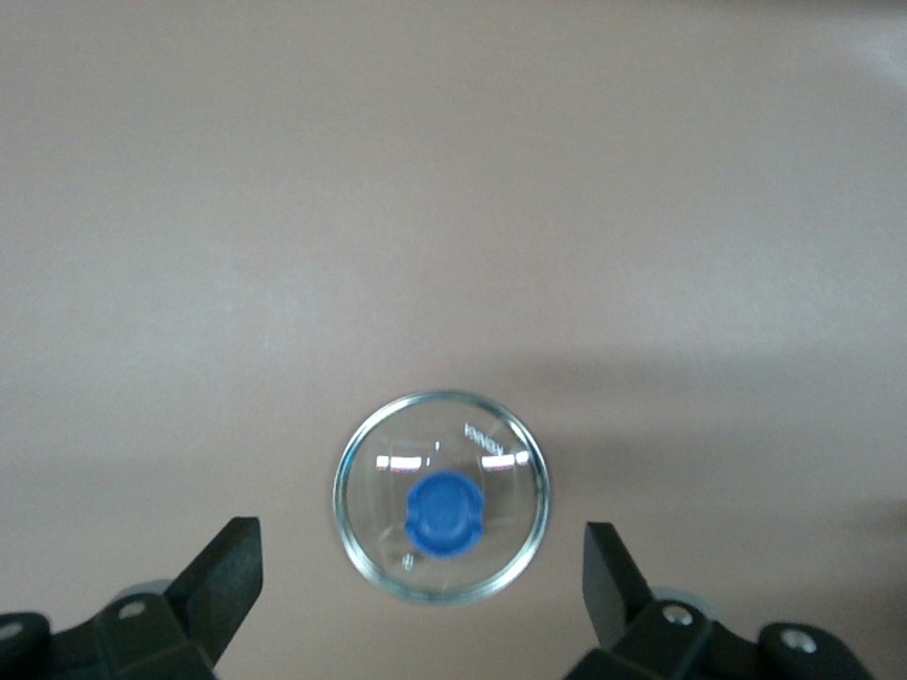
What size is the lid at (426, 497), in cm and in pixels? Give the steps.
True size ≈ 17.1 cm
Edge pixels: (335, 497), (547, 497)
Size in pixels = 547 - 335 = 212 px
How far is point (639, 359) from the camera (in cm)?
45.2
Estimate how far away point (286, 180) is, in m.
0.44
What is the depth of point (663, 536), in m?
0.45
